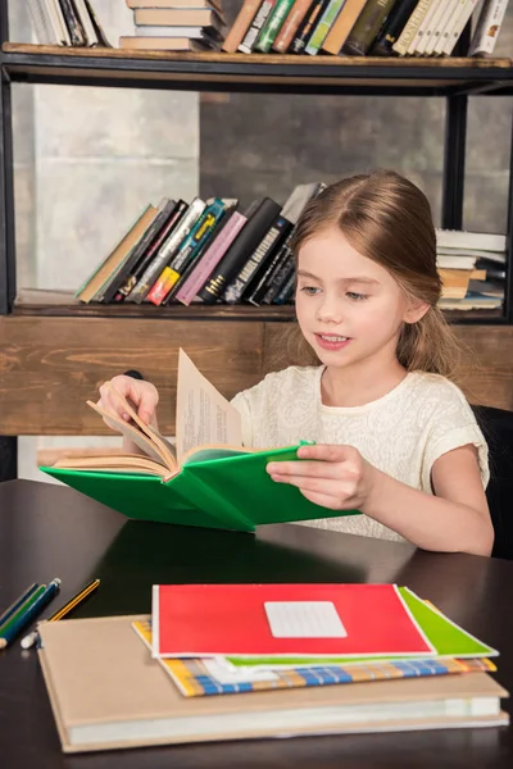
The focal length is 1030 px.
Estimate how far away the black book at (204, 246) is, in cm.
267.4
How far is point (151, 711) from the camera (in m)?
0.727
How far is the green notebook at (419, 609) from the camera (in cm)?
82.3
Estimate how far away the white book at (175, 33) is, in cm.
246.1
